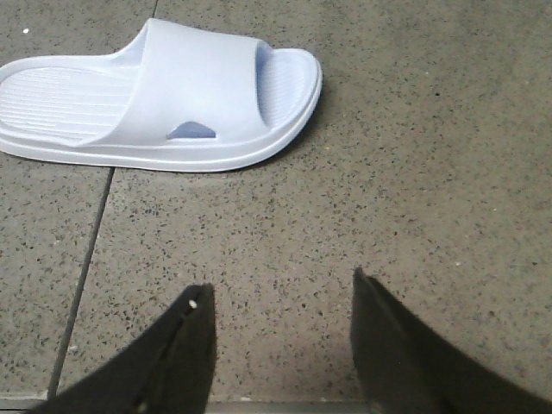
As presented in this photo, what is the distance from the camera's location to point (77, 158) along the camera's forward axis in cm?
28.9

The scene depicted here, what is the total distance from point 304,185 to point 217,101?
7.9cm

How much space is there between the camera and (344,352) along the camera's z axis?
0.225m

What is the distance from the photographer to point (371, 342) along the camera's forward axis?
3.52 inches

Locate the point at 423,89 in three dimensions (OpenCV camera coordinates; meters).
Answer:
(0.117, -0.084, 0.334)

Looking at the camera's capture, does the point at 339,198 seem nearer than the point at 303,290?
No

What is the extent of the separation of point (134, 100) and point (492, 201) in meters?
0.235

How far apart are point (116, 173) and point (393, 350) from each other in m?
0.254

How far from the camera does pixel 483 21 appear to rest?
1.249 feet

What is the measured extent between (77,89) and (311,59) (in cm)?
16.9

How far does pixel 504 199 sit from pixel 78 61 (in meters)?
0.313

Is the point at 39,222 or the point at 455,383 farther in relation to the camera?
the point at 39,222

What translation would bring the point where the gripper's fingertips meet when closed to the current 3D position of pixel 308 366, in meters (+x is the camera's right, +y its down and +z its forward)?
(0.015, 0.056, 0.105)

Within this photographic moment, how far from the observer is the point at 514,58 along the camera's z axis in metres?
0.353

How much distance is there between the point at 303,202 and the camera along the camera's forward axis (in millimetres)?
278

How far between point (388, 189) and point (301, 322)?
0.107 m

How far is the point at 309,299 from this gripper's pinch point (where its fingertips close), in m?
0.128

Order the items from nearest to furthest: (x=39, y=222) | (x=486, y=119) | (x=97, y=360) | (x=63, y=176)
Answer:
(x=97, y=360)
(x=39, y=222)
(x=63, y=176)
(x=486, y=119)

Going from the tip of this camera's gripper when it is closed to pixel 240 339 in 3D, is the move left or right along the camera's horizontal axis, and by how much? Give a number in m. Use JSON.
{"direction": "left", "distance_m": 0.021}

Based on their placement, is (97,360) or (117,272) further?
(117,272)

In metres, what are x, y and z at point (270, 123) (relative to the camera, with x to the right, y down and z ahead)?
(-0.002, -0.049, 0.284)

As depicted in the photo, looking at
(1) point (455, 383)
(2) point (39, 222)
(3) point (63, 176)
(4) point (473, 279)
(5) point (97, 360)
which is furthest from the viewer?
(3) point (63, 176)

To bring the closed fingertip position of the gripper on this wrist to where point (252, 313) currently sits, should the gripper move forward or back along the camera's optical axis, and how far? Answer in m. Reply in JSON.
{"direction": "forward", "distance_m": 0.120}

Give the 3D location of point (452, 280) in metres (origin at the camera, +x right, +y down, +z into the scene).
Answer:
(0.103, 0.048, 0.246)

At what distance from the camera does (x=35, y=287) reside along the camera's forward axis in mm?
247

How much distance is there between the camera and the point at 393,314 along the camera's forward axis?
90mm

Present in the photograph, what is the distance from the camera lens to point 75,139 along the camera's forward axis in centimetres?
28.2
